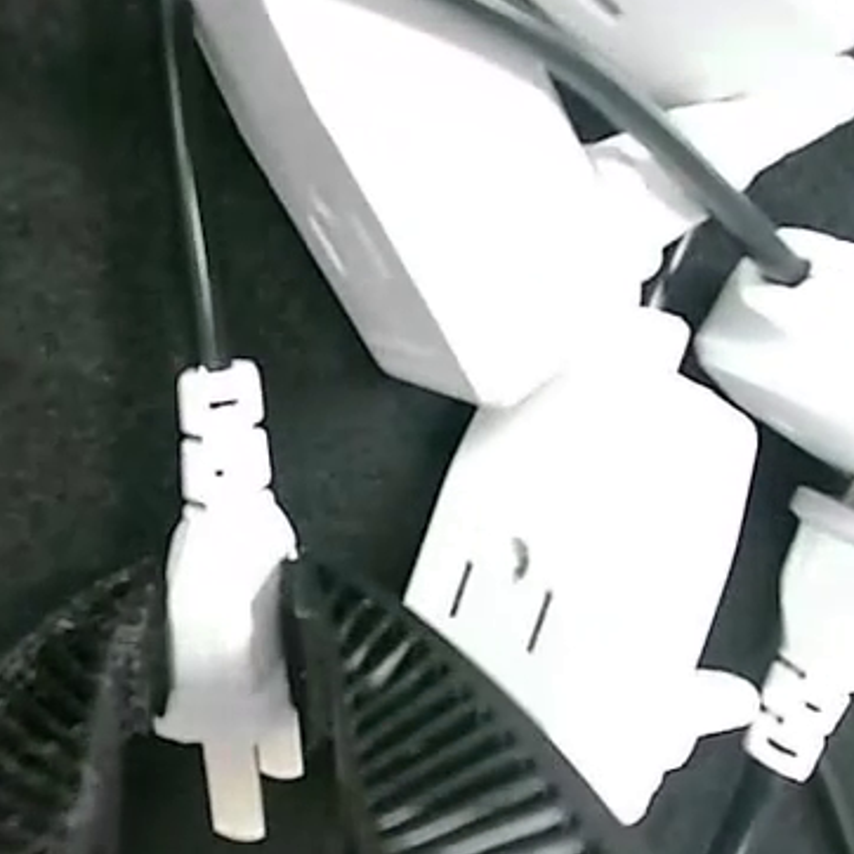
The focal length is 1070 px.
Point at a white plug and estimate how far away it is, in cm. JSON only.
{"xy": [227, 524], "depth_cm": 11.7}
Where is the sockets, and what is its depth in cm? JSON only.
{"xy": [567, 574], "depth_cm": 11.5}
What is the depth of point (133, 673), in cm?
10.9
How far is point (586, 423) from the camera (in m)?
0.115
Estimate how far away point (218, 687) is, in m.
0.121
